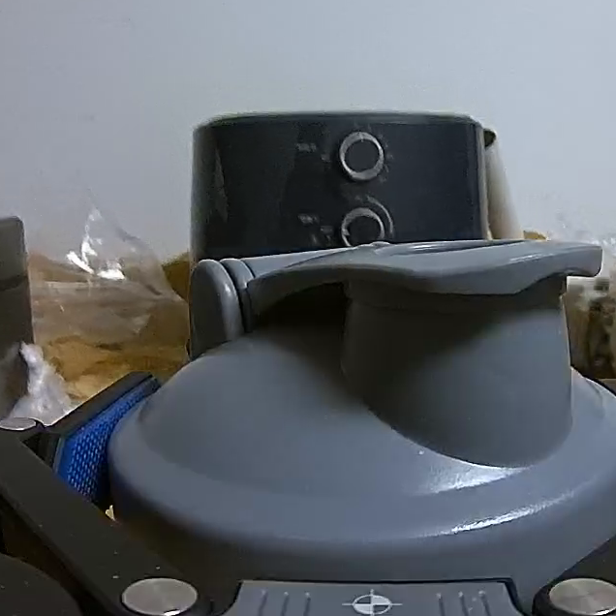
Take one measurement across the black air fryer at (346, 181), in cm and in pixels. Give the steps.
True size ≈ 24.2 cm
Endpoints: (193, 188), (483, 175)
Size in pixels = sqrt((483 - 193)^2 + (188 - 175)^2) = 290 px
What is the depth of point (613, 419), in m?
0.103
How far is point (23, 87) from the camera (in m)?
0.910
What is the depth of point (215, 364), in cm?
10.8
